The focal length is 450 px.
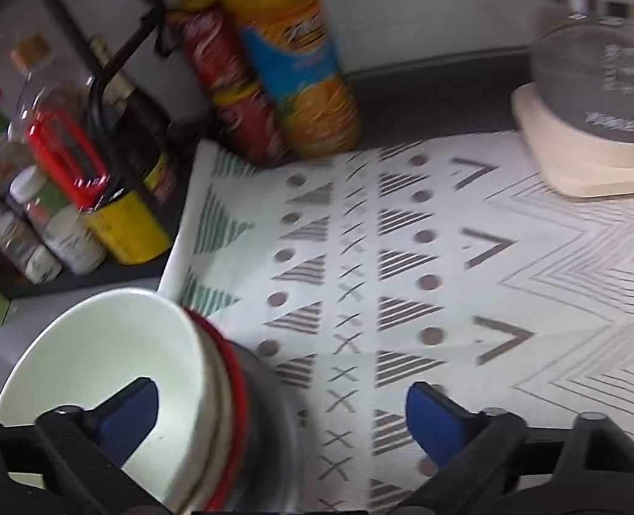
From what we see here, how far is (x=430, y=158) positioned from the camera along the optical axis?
0.415 metres

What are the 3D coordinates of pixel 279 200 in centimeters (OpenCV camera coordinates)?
(-3.6, -5.6, 44.4)

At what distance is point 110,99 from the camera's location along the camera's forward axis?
395mm

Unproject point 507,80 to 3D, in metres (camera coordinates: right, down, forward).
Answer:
(0.209, -0.191, 0.438)

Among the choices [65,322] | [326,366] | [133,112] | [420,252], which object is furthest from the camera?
[133,112]

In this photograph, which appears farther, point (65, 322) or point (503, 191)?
point (503, 191)

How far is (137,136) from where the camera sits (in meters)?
0.373

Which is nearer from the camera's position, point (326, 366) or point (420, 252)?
point (326, 366)

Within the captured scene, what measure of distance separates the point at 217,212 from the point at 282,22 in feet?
0.619

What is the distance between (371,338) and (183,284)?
170mm

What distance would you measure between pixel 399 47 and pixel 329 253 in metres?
0.250

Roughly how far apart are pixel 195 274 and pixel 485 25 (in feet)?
1.294

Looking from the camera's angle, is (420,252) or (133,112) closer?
(420,252)

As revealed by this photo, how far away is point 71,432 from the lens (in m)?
0.075

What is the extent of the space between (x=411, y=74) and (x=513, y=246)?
0.235 meters

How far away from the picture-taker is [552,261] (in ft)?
1.015

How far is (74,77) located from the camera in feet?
1.053

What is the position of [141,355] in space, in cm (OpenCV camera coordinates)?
(-9.9, 5.5, 24.0)

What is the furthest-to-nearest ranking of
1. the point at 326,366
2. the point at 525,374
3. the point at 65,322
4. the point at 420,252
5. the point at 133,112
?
the point at 133,112 > the point at 420,252 > the point at 326,366 > the point at 525,374 > the point at 65,322

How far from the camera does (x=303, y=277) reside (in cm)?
37.3

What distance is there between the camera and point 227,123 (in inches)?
17.99

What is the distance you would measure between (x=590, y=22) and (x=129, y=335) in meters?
0.364

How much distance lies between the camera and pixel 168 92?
0.478m
